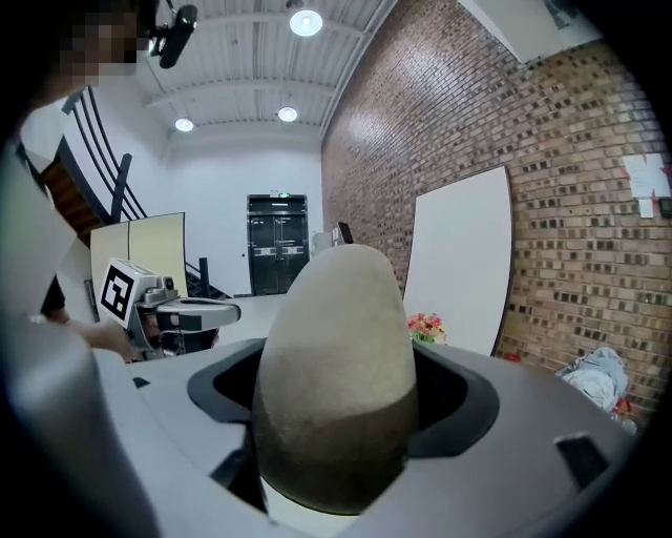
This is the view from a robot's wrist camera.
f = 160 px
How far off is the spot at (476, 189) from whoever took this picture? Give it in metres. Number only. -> 0.85
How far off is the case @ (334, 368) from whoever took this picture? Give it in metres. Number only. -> 0.06
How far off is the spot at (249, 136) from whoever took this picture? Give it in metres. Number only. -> 3.94
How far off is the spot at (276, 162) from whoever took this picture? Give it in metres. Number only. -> 4.38
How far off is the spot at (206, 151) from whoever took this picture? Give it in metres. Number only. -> 3.57
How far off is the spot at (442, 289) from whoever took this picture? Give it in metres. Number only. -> 1.08
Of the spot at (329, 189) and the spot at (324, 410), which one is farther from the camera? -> spot at (329, 189)
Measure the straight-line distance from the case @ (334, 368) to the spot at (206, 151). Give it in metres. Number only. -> 6.63
